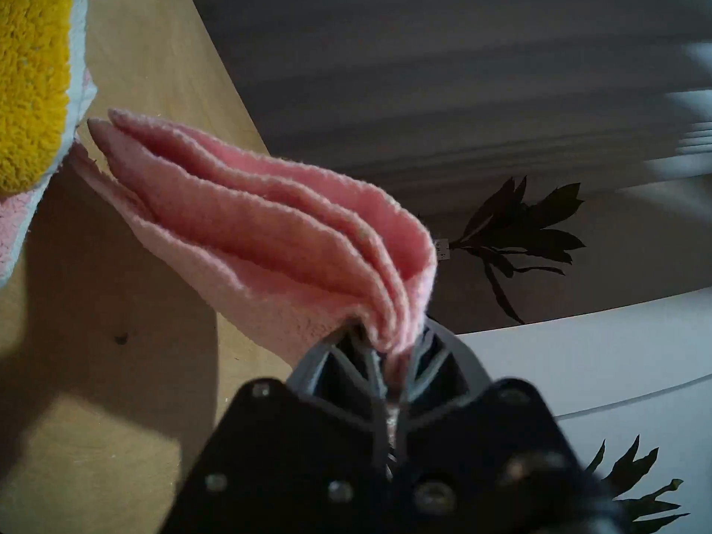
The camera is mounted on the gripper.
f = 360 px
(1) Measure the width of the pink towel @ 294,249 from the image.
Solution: Around 6.2 cm, I'd say.
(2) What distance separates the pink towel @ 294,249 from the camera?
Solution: Its depth is about 12.1 cm.
